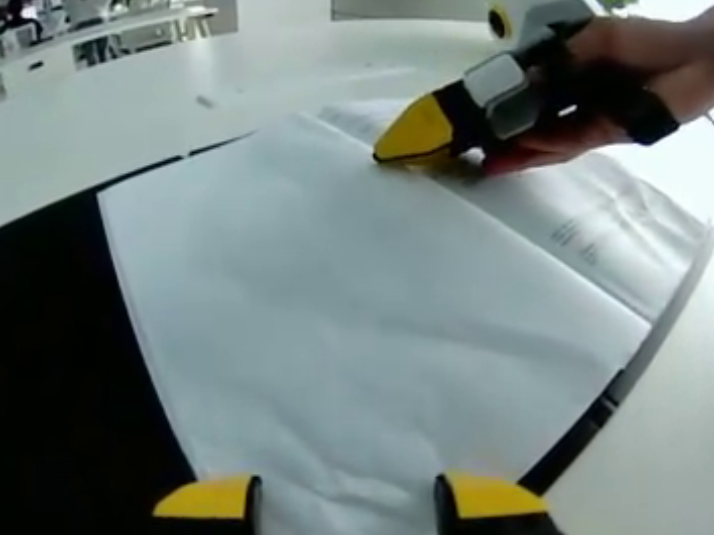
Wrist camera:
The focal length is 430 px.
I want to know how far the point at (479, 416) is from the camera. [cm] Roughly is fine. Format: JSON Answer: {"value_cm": 14}
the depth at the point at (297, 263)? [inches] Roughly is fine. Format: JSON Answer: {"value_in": 8}
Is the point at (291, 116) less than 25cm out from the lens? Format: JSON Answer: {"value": false}
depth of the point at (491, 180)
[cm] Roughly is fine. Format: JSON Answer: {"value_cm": 26}
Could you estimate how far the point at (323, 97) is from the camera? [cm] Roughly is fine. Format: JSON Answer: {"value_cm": 43}
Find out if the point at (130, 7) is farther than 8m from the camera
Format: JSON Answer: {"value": false}
